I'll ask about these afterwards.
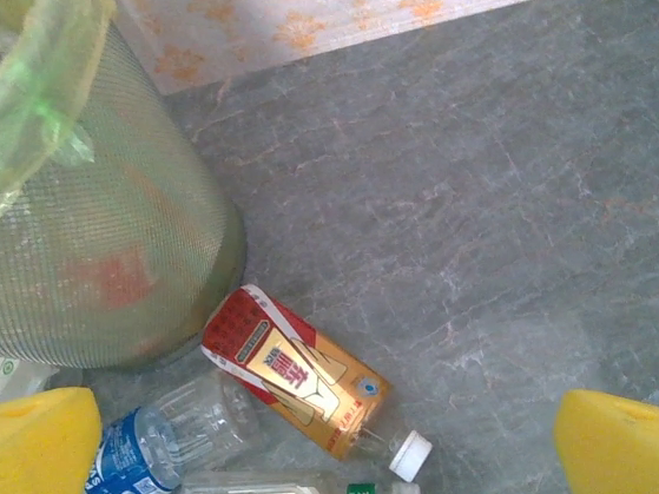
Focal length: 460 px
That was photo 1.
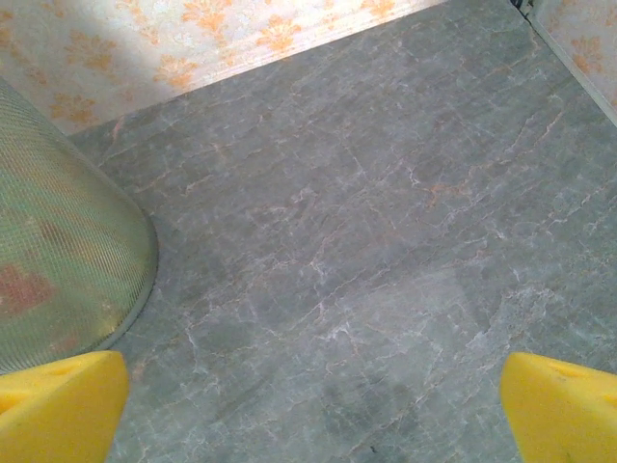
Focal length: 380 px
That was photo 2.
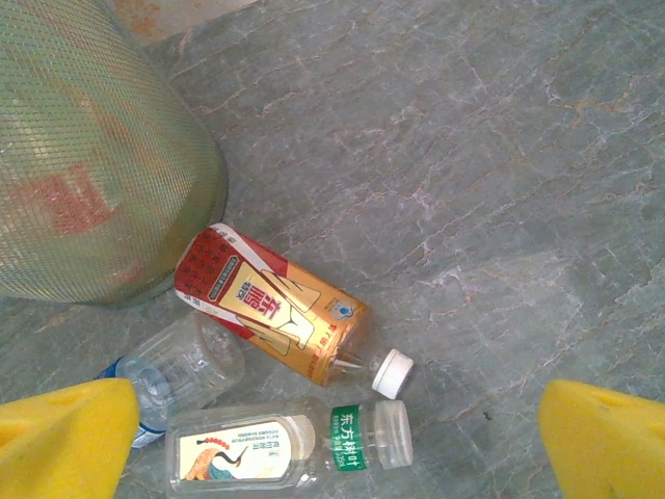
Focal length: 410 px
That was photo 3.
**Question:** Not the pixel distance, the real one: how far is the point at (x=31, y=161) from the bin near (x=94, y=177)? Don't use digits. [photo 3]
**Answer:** four centimetres

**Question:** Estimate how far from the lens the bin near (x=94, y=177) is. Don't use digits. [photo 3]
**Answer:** twenty-four centimetres

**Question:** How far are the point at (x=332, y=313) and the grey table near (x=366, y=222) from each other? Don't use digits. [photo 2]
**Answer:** ten centimetres

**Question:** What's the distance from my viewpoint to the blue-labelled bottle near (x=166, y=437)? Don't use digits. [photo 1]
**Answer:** thirty-three centimetres

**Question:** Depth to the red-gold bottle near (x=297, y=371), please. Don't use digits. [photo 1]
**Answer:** thirty-two centimetres

